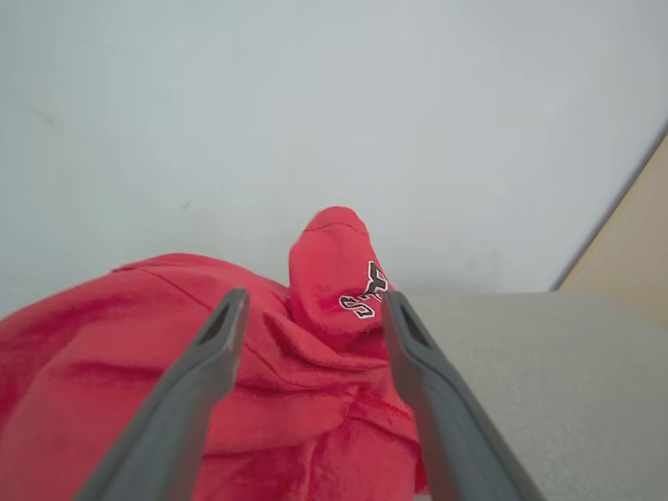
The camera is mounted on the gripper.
Let me check the distance from the surface at (326, 120) to the surface at (451, 73). (Unit: mm) No need to be exact.
Answer:
~218 millimetres
Answer this for the image: the surface at (422, 248) closer to the camera than the surface at (319, 355)? Write 1 for yes and 0 for no.
Answer:
0
Give me the depth of the surface at (451, 73). (Unit: mm) No need to be exact.
Answer:
~551 millimetres
Of the clothing located at (292, 362) and the surface at (415, 43), which sits deeper in the scene?
Answer:
the surface at (415, 43)
Where along the depth axis is the surface at (133, 253), counting from the camera (mm)? No need to be exact.
Answer:
~477 millimetres
What is the distance between the surface at (422, 248) and the clothing located at (292, 362), measured point to point (mm)? No need to be exact.
Answer:
~636 millimetres
